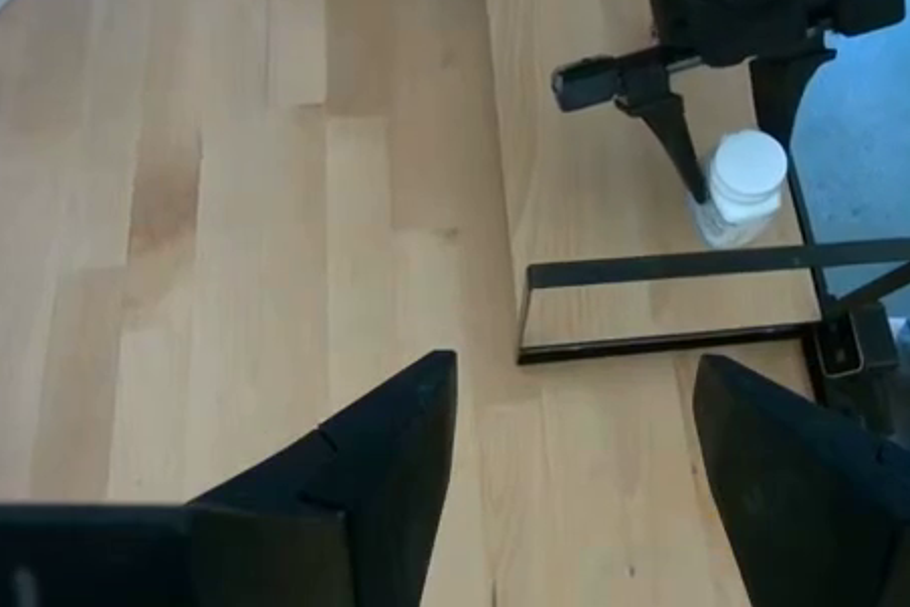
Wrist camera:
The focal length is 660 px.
* **L/R of the white bottle at (749, 156) w.r.t. gripper:** right
* **the white bottle at (749, 156) offset from the jaw tips along pointing direction:** 28 cm
